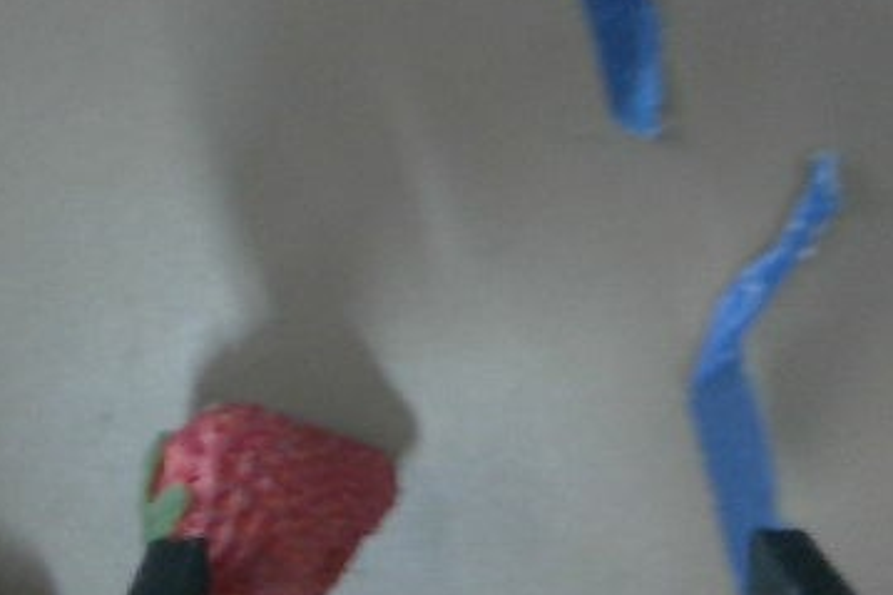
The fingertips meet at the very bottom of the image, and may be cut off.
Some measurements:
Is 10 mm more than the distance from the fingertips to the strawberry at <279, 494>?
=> no
